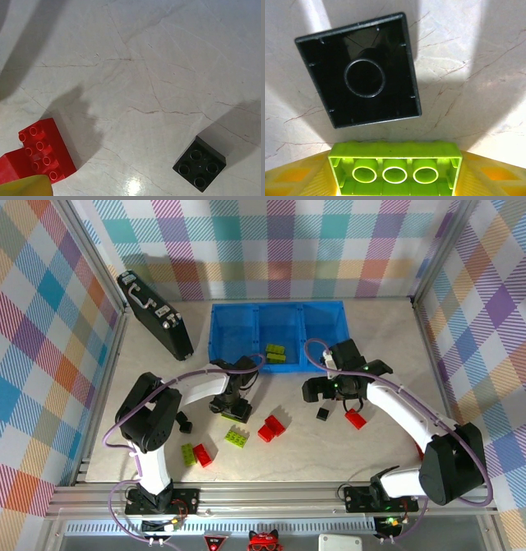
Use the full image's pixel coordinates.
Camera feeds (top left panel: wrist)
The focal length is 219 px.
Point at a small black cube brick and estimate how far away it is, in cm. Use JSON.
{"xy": [200, 164], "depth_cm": 17.8}
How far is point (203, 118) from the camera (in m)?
0.194
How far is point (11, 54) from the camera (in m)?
0.243
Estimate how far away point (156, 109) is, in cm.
20.4
